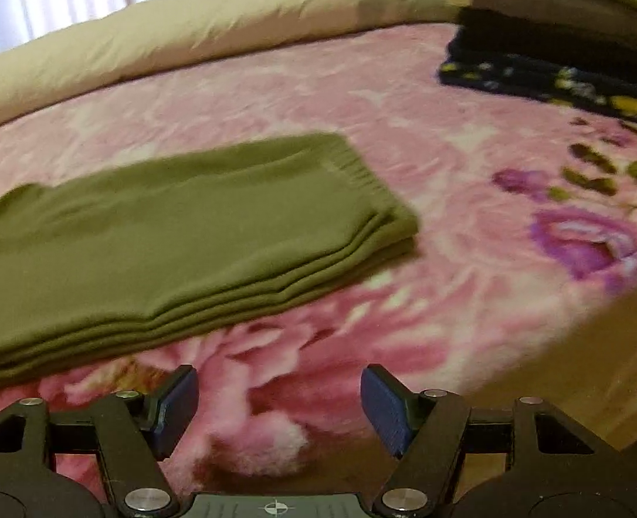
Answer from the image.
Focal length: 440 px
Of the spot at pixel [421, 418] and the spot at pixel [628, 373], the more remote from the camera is the spot at pixel [628, 373].
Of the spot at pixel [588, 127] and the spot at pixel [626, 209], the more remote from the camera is the spot at pixel [588, 127].
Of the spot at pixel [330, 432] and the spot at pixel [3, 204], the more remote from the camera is the spot at pixel [3, 204].
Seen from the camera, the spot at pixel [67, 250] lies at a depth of 27.2cm.
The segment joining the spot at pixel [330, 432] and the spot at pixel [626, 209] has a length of 30.0cm.
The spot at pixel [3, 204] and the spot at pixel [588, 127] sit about 61.8cm from each other.
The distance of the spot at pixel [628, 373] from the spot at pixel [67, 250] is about 44.7cm.
